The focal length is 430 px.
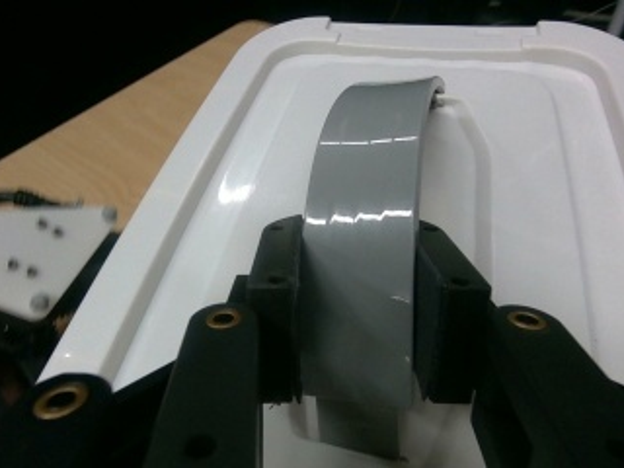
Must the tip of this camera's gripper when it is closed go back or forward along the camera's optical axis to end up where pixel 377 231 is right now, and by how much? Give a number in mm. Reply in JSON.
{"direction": "back", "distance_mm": 25}

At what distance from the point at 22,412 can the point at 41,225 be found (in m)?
0.152

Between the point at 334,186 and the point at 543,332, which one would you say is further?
the point at 334,186

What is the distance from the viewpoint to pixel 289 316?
0.074 meters

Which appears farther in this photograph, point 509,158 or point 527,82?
point 527,82

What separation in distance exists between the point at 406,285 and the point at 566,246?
0.070m

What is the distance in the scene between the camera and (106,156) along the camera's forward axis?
0.467 meters

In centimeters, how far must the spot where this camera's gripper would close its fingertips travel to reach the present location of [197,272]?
5.2

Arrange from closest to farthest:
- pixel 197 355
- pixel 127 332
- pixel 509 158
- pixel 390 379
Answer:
pixel 197 355 → pixel 390 379 → pixel 127 332 → pixel 509 158

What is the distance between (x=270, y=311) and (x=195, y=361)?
1.7 cm

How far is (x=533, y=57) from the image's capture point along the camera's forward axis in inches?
7.82

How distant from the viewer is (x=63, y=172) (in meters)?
0.458

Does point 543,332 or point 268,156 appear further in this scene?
point 268,156

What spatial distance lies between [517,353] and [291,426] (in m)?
0.054

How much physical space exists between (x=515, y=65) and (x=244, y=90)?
0.423 ft

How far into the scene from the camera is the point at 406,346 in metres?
0.085

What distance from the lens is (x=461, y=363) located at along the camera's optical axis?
3.01 inches

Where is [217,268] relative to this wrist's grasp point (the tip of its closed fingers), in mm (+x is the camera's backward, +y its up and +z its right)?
(-25, -5, -38)

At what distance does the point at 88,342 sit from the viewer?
11.2cm

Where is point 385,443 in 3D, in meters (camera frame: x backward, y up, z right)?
(-0.092, -0.045, 0.016)

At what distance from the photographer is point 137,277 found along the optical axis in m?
0.130

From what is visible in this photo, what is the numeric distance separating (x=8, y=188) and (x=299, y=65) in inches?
15.74

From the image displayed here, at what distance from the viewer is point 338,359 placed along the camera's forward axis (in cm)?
8.9

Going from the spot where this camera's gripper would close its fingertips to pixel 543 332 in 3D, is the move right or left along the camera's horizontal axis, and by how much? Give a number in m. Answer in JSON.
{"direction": "right", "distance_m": 0.029}

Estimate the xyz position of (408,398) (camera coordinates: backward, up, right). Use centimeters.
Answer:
(-8.6, -3.3, 2.0)

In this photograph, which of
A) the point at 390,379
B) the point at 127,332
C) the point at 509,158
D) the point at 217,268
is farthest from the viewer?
the point at 509,158

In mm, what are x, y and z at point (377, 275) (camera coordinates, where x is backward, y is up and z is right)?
(-86, -8, 13)
